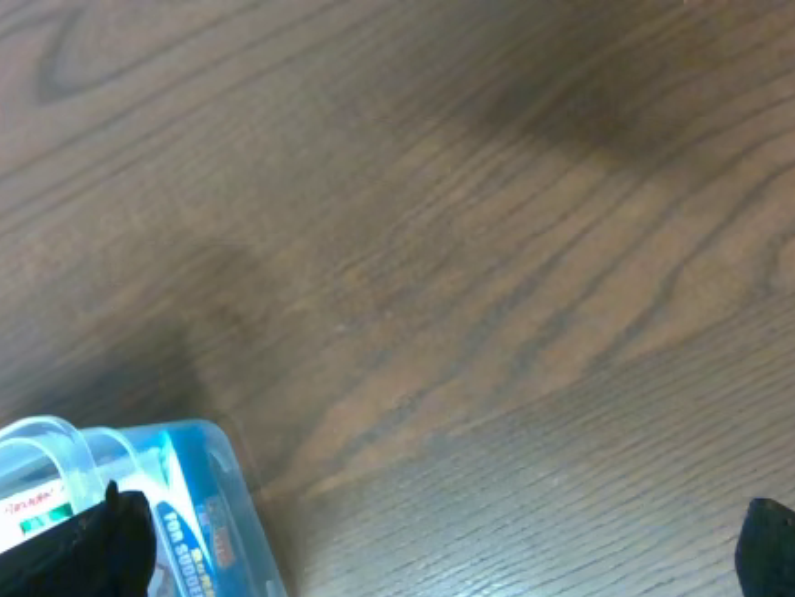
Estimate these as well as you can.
(1) How far ahead along the tool axis is the container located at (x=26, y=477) from the TCP? Tell me briefly.
Solution: Something like 10.0 cm.
(2) Tell me the sideways distance I'd have to cover to line up with the container. Tell me briefly.
Solution: Approximately 15.4 cm to the left.
